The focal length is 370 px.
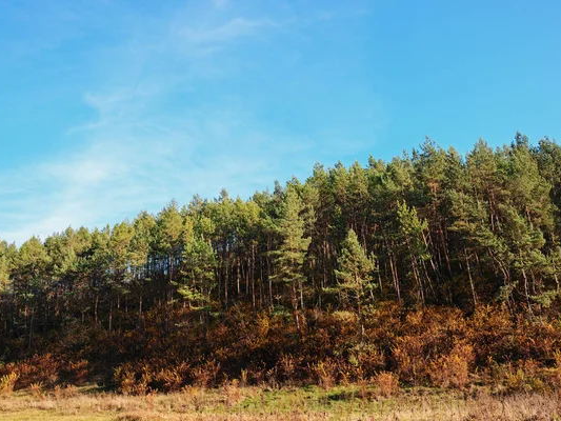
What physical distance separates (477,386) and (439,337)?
6484 millimetres

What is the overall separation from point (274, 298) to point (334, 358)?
53.8 feet

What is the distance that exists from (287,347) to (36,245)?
50373 millimetres

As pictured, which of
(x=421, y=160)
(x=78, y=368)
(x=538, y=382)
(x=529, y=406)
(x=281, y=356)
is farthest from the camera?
(x=421, y=160)

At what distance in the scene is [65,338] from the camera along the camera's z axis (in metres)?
44.7

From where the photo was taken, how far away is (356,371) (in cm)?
2638

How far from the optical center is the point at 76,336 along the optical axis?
44.7 meters

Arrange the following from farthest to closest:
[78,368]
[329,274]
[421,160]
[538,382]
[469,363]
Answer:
[421,160]
[329,274]
[78,368]
[469,363]
[538,382]

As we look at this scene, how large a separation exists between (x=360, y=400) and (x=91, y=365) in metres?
29.6

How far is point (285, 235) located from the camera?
36.3m

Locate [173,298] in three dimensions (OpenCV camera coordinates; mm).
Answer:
(-14937, 12219, 51067)

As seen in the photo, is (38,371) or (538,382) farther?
(38,371)

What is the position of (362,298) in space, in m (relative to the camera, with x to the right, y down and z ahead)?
(8.36, 8.99, 38.14)

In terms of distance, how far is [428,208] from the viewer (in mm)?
42783

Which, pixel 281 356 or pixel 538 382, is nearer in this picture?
pixel 538 382

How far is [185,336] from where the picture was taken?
39.4m

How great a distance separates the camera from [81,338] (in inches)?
1733

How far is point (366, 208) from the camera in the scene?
4493 centimetres

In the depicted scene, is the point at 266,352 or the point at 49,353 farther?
the point at 49,353

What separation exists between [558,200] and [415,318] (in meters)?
29.8

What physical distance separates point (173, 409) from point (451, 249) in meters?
37.4

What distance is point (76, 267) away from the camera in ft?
165

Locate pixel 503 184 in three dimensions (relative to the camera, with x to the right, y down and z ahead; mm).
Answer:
(25335, -2924, 42947)
